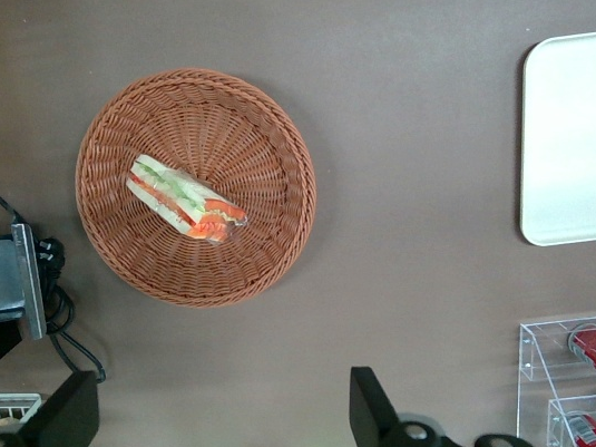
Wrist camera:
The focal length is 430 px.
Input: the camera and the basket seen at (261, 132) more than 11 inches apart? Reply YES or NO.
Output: YES
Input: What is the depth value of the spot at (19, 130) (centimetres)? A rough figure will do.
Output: About 54 centimetres
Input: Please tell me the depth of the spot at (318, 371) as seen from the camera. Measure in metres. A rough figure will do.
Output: About 0.64 metres
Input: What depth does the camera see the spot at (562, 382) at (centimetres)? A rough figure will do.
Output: About 66 centimetres
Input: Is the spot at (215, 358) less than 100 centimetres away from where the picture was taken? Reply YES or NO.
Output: YES
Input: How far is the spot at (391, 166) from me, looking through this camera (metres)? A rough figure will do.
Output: About 0.57 metres
